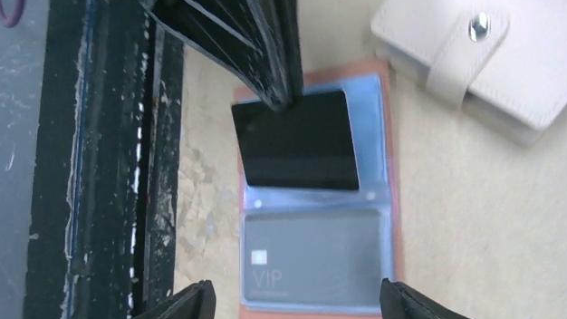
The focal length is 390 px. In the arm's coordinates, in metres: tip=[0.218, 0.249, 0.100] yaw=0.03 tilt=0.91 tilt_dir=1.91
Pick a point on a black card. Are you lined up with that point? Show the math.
Black card: pixel (294, 141)
Going straight down, the gripper lands at: (351, 281)
Offset right in the picture ~ -0.024 m
Offset up in the picture ~ 0.078 m
Picture right, in the arm's axes = (cos(yaw), sin(yaw)) = (cos(0.03), sin(0.03)) = (1.000, 0.030)
Picture up, in the arm's axes = (-sin(yaw), cos(yaw)) = (-0.030, 1.000)
Move = offset right * picture right + offset up * picture up = -0.024 * (1.000, 0.030) + 0.078 * (-0.030, 1.000) = (-0.026, 0.077) m
Goal = tip + move = (0.218, 0.249) + (-0.026, 0.077) = (0.192, 0.326) m
Length of the move = sqrt((-0.026)**2 + 0.077**2) = 0.081 m
Lined up (within 0.02 m)? 0.081 >= 0.02, so no
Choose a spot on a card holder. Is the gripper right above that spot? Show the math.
Card holder: pixel (503, 43)
Going straight down, the gripper lands at: (351, 281)
Offset right in the picture ~ 0.083 m
Offset up in the picture ~ 0.116 m
Picture right, in the arm's axes = (cos(yaw), sin(yaw)) = (cos(0.03), sin(0.03)) = (1.000, 0.030)
Picture up, in the arm's axes = (-sin(yaw), cos(yaw)) = (-0.030, 1.000)
Move = offset right * picture right + offset up * picture up = 0.083 * (1.000, 0.030) + 0.116 * (-0.030, 1.000) = (0.080, 0.118) m
Goal = tip + move = (0.218, 0.249) + (0.080, 0.118) = (0.298, 0.367) m
Length of the move = sqrt(0.080**2 + 0.118**2) = 0.143 m
Lined up (within 0.02 m)? 0.143 >= 0.02, so no
